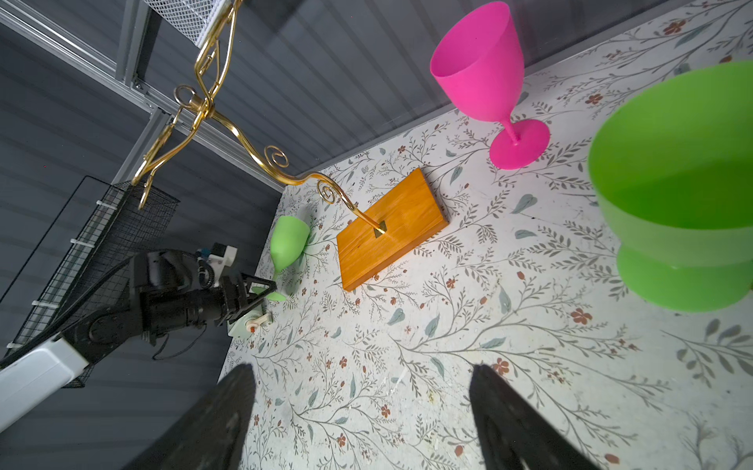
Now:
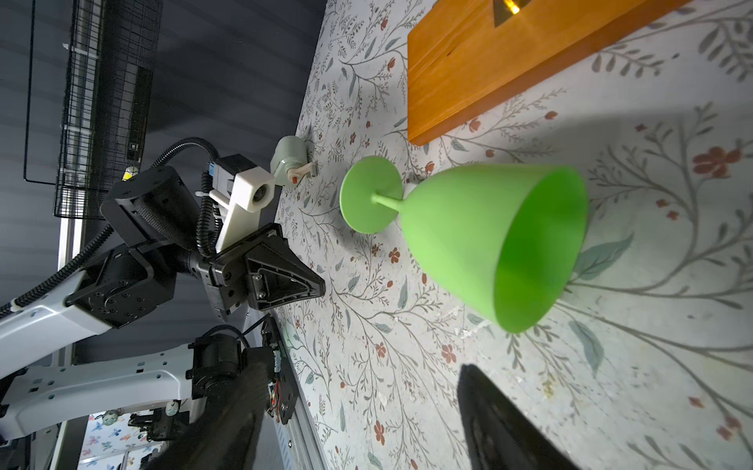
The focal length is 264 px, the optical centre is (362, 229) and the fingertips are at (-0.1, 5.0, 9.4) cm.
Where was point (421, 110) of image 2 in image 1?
[348, 272]
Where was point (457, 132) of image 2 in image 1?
[369, 281]
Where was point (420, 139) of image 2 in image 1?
[350, 287]
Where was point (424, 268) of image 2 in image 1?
[363, 363]
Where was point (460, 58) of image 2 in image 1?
[364, 249]
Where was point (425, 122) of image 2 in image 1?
[351, 278]
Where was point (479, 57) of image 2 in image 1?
[372, 249]
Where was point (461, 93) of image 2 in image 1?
[366, 264]
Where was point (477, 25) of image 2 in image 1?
[368, 236]
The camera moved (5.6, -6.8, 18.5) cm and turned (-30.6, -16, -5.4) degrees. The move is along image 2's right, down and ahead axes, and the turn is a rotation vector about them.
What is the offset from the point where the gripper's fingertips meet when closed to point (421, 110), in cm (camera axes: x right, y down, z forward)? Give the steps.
Same point in image 1: (348, 272)
Lens distortion: small, but non-square pixels can throw off triangulation
Depth by eye ≈ 25.5 cm
Right of the camera ≈ 5.6 cm
Down from the camera ≈ -10.8 cm
Offset = (right, down, depth) − fingertips = (5.6, -10.8, 25.5) − (-0.1, 5.0, 9.4) = (5.7, -15.8, 16.1) cm
If I closed now, would that point be between the fingertips? no
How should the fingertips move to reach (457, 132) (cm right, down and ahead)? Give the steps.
Same point in image 1: (369, 281)
Lens distortion: small
Without the rotation = (369, 281) rotated by (30.6, 16, 5.4) degrees = (451, 138)
Disparity in x = 451 − 457 = -6 px, too small to triangulate
Depth by eye ≈ 24.0 cm
Right of the camera ≈ 8.7 cm
Down from the camera ≈ -8.3 cm
Offset = (right, down, depth) − fingertips = (8.7, -8.3, 24.0) − (-0.1, 5.0, 9.4) = (8.8, -13.3, 14.6) cm
If I closed now, would that point be between the fingertips? no
